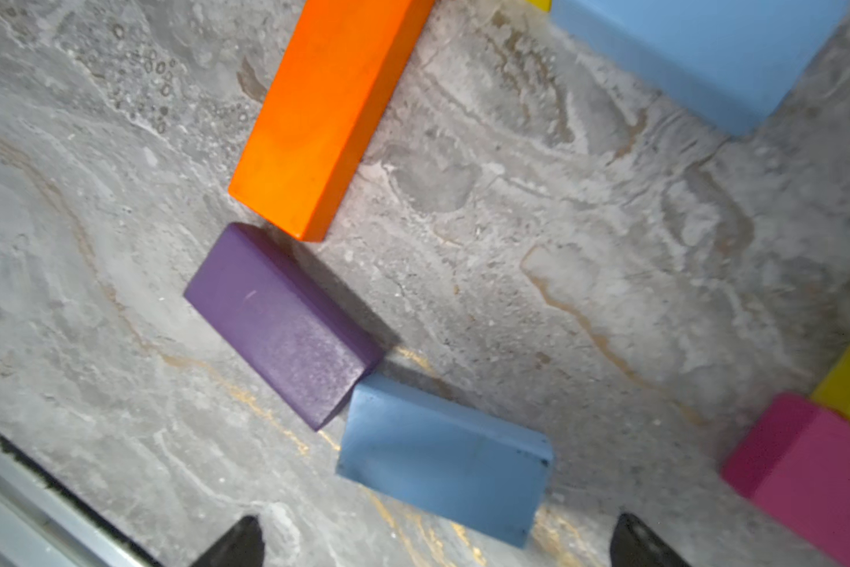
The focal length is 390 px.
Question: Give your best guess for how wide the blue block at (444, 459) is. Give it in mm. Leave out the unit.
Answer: 31

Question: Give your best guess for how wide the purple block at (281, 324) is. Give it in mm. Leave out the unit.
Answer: 31

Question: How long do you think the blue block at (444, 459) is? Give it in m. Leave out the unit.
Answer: 0.060

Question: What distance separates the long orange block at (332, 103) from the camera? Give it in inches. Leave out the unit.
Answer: 4.4

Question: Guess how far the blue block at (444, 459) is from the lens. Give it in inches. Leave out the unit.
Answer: 4.5

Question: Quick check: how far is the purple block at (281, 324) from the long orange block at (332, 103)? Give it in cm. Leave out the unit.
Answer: 6.2

